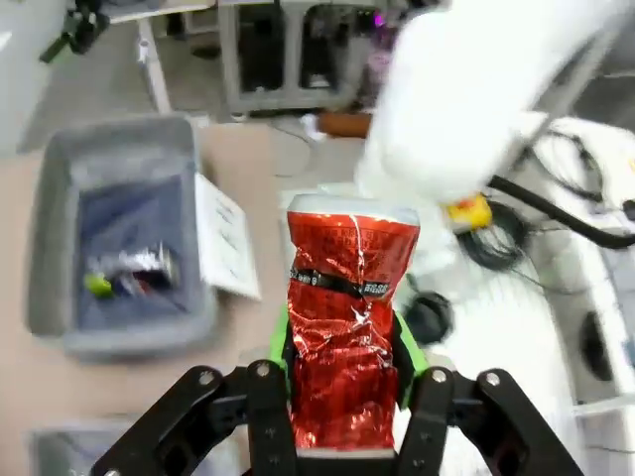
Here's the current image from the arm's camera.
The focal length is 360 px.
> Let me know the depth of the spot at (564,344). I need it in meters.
The camera is 0.591 meters from the spot at (564,344).
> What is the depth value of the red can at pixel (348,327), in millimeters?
Maybe 121 millimeters.
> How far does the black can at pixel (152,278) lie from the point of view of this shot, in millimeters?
410 millimeters from the camera.
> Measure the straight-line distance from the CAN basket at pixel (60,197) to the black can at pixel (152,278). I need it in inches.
Best guess: 7.4 inches.
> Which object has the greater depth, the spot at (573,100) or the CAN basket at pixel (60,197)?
The spot at (573,100), by depth.
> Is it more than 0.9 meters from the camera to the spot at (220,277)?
No.
